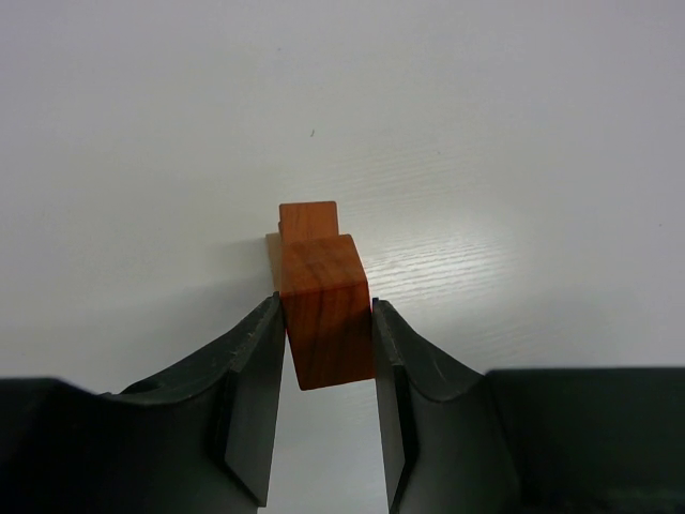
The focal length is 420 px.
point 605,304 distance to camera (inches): 13.5
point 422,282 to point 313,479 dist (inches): 6.5
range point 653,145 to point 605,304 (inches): 5.9
